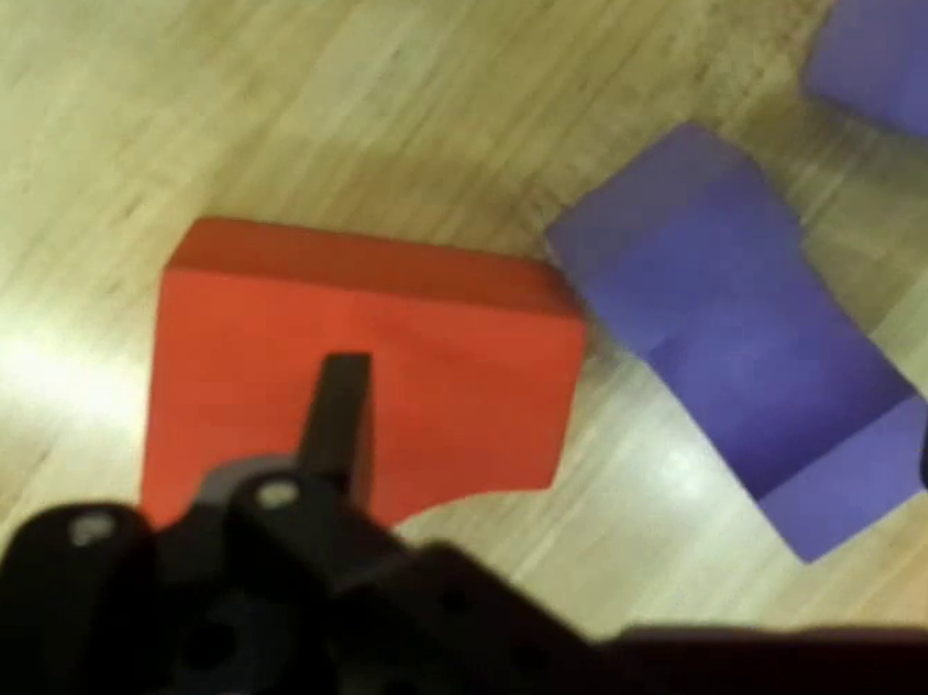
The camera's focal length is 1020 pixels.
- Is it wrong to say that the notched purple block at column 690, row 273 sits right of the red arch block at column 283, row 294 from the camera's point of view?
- no
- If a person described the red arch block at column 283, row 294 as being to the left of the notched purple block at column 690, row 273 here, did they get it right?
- yes
